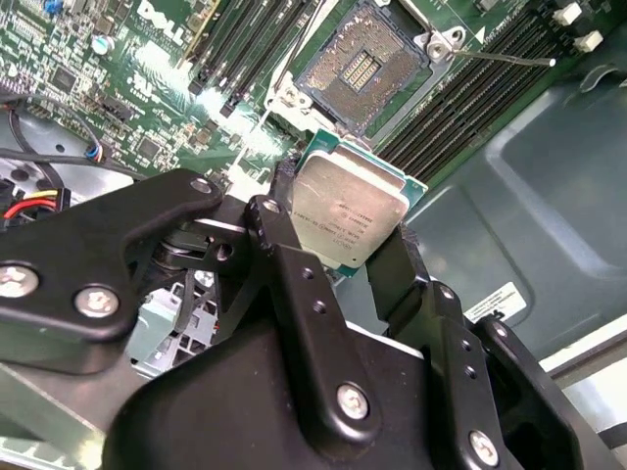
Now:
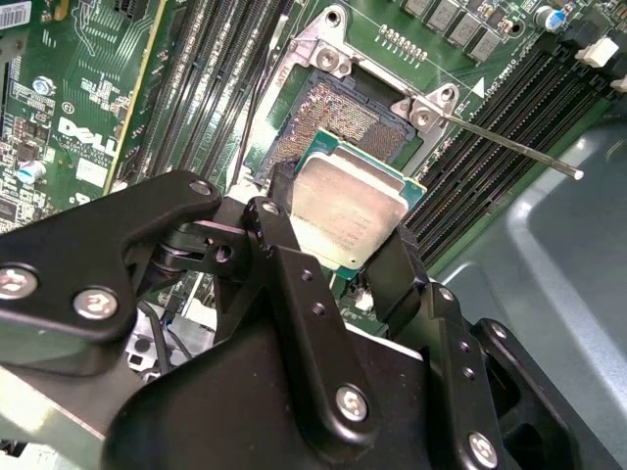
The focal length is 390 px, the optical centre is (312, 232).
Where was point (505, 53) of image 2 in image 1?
[503, 9]
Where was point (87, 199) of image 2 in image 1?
[144, 81]
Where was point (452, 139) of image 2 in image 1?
[454, 75]
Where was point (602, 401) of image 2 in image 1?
[547, 248]
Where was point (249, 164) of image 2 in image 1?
[293, 71]
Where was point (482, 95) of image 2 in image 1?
[482, 41]
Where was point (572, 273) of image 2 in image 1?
[533, 179]
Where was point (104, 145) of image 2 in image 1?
[174, 32]
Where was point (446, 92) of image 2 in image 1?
[456, 34]
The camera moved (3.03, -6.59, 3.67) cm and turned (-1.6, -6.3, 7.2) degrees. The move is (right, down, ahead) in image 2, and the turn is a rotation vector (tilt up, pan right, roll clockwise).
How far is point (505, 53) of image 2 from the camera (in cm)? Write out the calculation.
In image 1: (503, 9)
Lens distortion: small
Without the rotation = (503, 9) rotated by (1.6, 6.3, -7.2) degrees = (530, -47)
Disparity in y = -47 - 53 = -100 px
Pixels from centre = -47 - 232 = -279 px
Depth = (focal length · move down - pixels from centre · move ahead) / disparity = (390 · (-6.59) - (-279) · 3.67) / (-100) = (-2570.1 - (-1023.93)) / (-100) = -1546.17 / (-100) = 15.5 cm
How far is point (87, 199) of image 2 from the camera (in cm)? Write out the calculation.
In image 1: (144, 81)
Lens distortion: small
Without the rotation = (144, 81) rotated by (1.6, 6.3, -7.2) degrees = (174, 94)
Disparity in y = 94 - 199 = -105 px
Pixels from centre = 94 - 232 = -138 px
Depth = (focal length · move down - pixels from centre · move ahead) / disparity = (390 · (-6.59) - (-138) · 3.67) / (-105) = (-2570.1 - (-506.46)) / (-105) = -2063.64 / (-105) = 19.7 cm
